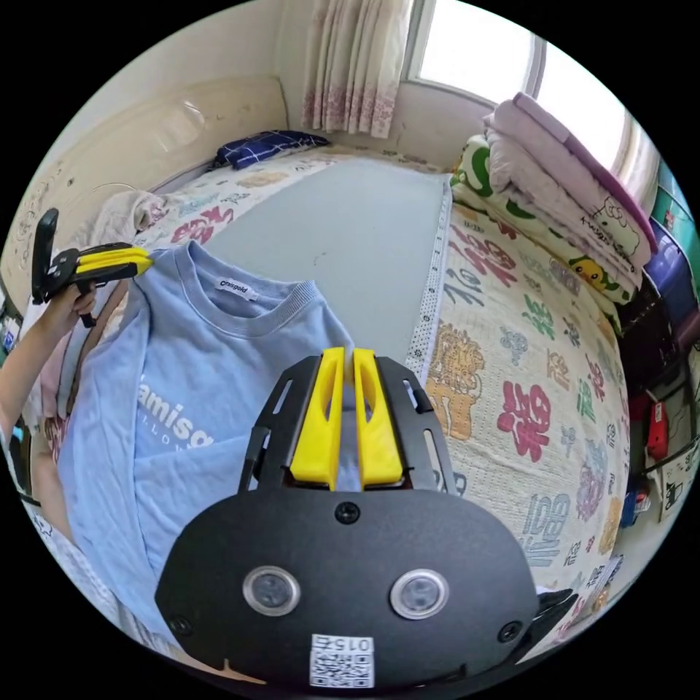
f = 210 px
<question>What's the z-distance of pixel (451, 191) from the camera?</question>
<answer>64.1 cm</answer>
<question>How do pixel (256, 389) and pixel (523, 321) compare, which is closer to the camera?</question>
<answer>Pixel (256, 389)</answer>
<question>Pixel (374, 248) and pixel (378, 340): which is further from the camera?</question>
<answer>Pixel (374, 248)</answer>
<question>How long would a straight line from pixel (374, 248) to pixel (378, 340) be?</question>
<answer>23.3 cm</answer>
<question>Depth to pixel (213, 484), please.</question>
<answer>20.2 cm</answer>
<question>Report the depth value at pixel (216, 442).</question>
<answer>22.9 cm</answer>
